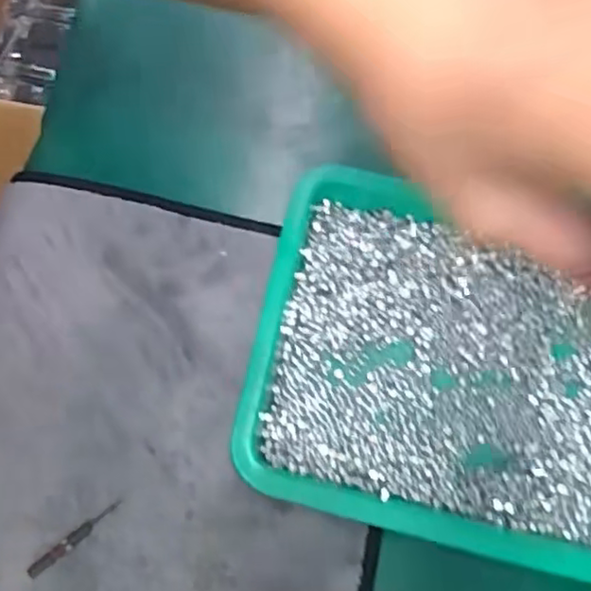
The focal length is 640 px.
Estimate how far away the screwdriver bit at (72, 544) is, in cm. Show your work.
Edge pixels: (27, 576), (121, 501)
Physical span ≈ 5.9 cm
Span in pixels = sqrt((121 - 27)^2 + (576 - 501)^2) = 120 px
Distance = focal length * physical span / span in pixels = 640 * 5.9 / 120 = 31.5 cm
